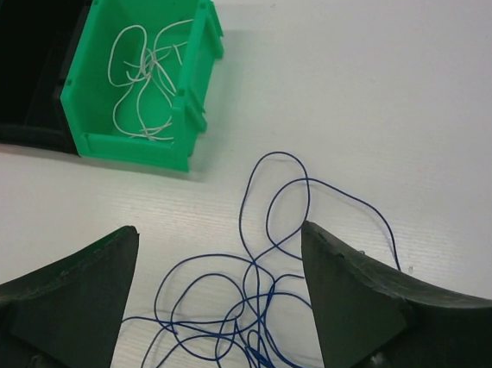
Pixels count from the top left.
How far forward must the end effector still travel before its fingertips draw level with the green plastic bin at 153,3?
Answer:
About 0.286 meters.
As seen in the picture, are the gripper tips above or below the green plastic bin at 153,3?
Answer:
Below.
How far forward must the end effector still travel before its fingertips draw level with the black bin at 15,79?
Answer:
About 0.263 meters.
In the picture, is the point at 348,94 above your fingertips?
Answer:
Yes.
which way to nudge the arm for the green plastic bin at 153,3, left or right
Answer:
Left.
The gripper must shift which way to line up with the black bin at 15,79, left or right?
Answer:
Left.
